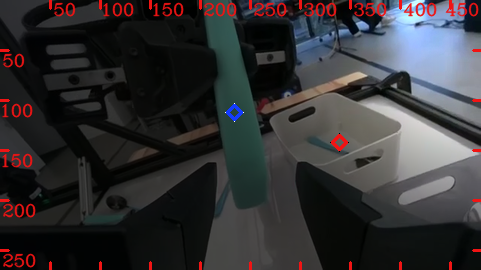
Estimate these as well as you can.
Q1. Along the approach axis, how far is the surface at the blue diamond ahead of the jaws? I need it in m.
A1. 0.013 metres

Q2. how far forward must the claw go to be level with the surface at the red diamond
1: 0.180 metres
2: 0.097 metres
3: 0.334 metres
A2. 3

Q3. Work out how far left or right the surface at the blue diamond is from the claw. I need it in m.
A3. 0.013 metres left

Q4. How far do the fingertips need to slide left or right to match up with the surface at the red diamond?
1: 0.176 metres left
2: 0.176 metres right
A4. 2

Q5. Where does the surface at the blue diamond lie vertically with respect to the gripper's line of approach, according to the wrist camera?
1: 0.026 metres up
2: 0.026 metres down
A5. 1

